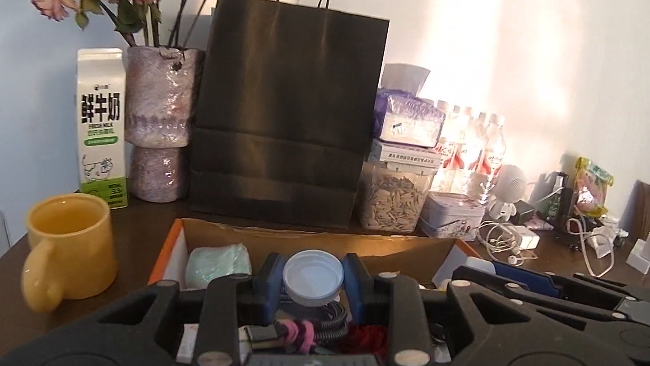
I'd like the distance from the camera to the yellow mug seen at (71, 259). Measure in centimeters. 24 centimeters
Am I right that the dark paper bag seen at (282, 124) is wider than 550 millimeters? No
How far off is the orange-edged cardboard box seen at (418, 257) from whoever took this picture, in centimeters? 38 centimeters
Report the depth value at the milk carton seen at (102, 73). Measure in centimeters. 37 centimeters
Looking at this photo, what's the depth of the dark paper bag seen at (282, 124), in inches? 19 inches
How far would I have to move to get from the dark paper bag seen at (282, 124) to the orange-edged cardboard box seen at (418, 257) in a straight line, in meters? 0.26 meters
